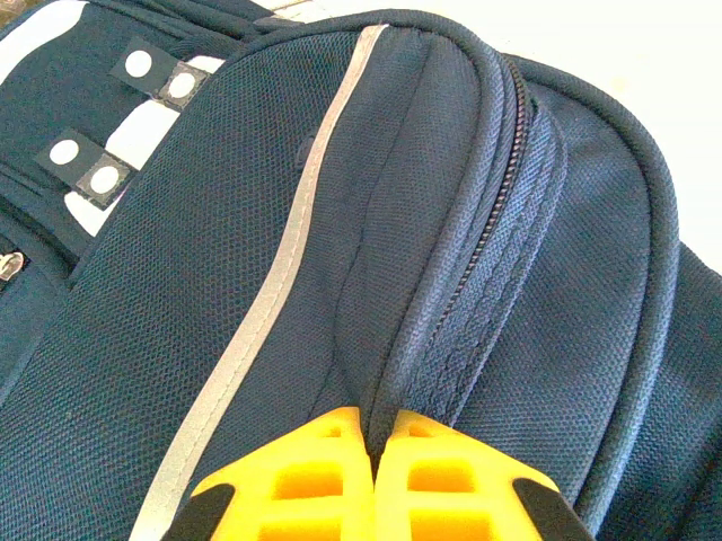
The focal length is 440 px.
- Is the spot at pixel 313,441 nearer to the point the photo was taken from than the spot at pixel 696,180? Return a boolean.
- true
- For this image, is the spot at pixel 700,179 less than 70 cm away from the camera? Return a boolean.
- true
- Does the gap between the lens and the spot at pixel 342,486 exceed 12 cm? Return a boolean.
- false
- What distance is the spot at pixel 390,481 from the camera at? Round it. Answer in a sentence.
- The camera is 6 cm from the spot at pixel 390,481.
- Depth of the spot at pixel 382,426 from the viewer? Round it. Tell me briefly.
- 8 cm.
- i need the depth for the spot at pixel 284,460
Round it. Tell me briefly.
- Depth: 7 cm.
